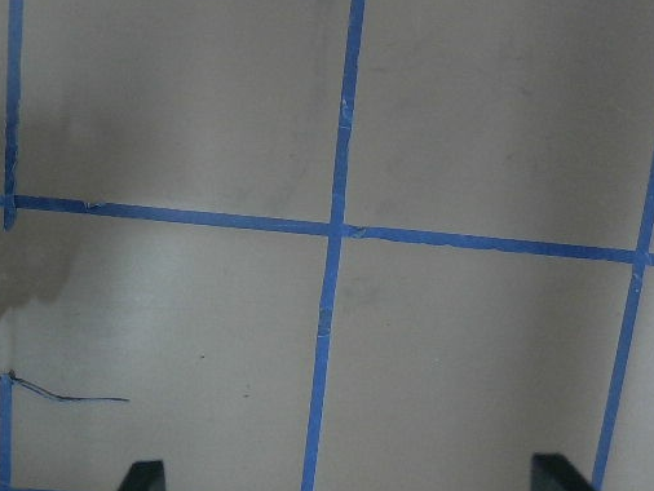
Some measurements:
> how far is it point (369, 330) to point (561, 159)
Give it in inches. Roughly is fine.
Approx. 8in.
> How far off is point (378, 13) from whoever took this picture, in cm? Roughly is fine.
Approx. 43cm.
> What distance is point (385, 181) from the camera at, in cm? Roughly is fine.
Approx. 45cm.
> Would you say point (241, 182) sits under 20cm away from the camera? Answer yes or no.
No.
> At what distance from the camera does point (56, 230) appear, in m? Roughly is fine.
Approx. 0.44m.
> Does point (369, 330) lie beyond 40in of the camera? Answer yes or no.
No.
